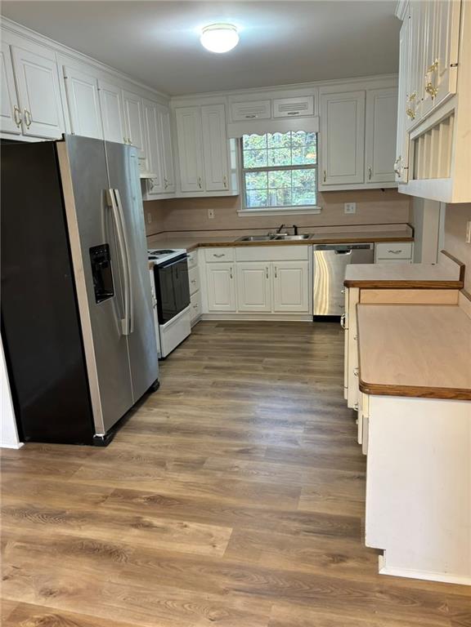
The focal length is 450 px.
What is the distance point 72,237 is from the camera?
242cm

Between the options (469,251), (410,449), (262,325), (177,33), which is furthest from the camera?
(262,325)

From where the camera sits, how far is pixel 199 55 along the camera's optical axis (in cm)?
342

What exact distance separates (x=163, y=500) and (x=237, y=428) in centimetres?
73

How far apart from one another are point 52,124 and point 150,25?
88 centimetres

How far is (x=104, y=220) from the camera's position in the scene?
2.64 meters

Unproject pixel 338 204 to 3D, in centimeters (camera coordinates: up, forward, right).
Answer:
(121, 498, 113)

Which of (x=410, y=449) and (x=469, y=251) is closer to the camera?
(x=410, y=449)

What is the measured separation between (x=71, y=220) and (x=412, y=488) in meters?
2.03

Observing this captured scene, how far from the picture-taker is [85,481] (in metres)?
2.37

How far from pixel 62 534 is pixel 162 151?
12.4 feet

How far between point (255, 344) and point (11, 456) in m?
2.26

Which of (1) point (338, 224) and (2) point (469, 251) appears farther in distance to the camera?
(1) point (338, 224)

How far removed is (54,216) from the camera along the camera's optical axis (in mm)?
2404

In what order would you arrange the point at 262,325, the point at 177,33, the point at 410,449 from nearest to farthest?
the point at 410,449, the point at 177,33, the point at 262,325

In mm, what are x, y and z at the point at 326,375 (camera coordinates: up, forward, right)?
(-484, 3484, 705)

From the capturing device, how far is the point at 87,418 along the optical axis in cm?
268

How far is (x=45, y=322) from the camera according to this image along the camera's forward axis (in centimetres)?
258

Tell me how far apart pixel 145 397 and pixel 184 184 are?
270 cm

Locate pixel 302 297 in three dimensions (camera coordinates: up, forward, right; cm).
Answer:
(17, 473, 70)

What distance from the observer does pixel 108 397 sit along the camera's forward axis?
8.96 ft

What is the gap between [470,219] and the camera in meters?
2.15

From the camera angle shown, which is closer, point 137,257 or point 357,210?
point 137,257
